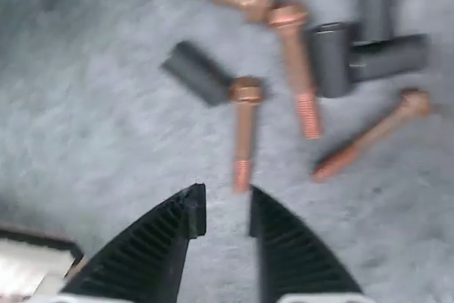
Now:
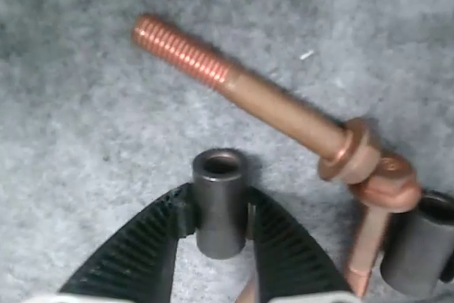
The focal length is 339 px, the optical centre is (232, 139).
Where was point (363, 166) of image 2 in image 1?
[260, 4]
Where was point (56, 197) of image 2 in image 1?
[97, 103]
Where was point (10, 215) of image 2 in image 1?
[71, 127]
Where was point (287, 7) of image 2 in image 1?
out of view
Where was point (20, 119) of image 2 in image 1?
[64, 50]
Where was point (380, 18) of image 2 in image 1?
out of view
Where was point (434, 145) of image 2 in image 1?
out of view
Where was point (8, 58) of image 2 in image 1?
[50, 10]
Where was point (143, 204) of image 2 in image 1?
[151, 92]
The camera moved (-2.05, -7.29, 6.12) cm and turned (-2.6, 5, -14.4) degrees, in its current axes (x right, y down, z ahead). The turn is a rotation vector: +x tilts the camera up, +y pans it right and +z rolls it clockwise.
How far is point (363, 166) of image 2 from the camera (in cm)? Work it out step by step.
Match in image 1: (260, 4)
Lens distortion: small
With the camera's turn undone = (260, 4) rotated by (2.6, -5, 14.4) degrees = (266, -5)
Shift in y = -5 - 166 = -171 px
Pixels from centre = -5 - 139 = -144 px
Depth = (focal length × move down - pixels from centre × move ahead) / shift = (339 × (-7.29) - (-144) × 6.12) / (-171) = (-2471.31 - (-881.28)) / (-171) = -1590.03 / (-171) = 9.3 cm
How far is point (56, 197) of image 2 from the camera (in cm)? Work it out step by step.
Match in image 1: (97, 103)
Lens distortion: small
With the camera's turn undone = (97, 103) rotated by (2.6, -5, 14.4) degrees = (76, 48)
Shift in y = 48 - 197 = -149 px
Pixels from centre = 48 - 139 = -91 px
Depth = (focal length × move down - pixels from centre × move ahead) / shift = (339 × (-7.29) - (-91) × 6.12) / (-149) = (-2471.31 - (-556.92)) / (-149) = -1914.39 / (-149) = 12.8 cm
